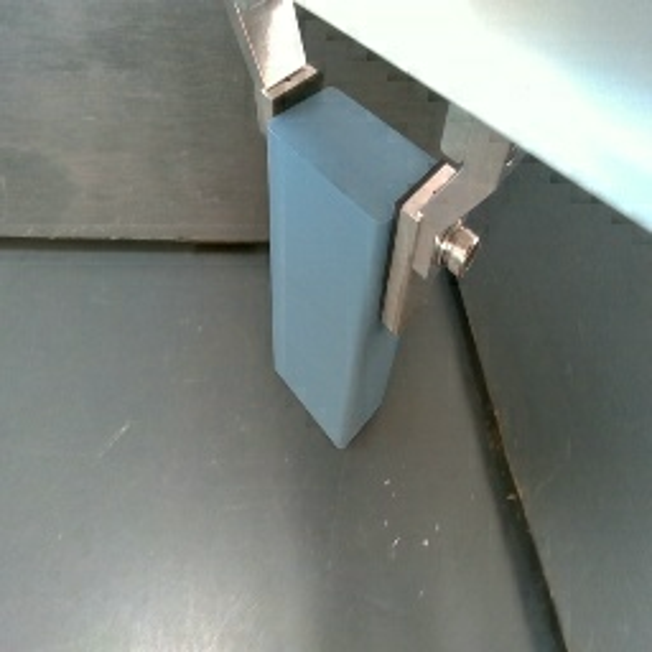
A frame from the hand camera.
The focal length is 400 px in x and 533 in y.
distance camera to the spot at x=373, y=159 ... 12.8 cm
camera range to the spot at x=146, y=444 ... 18.0 cm
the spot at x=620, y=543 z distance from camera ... 14.1 cm
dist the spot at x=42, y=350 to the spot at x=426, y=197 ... 19.5 cm
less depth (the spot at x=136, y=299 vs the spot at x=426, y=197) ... The spot at x=426, y=197
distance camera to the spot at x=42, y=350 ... 20.0 cm
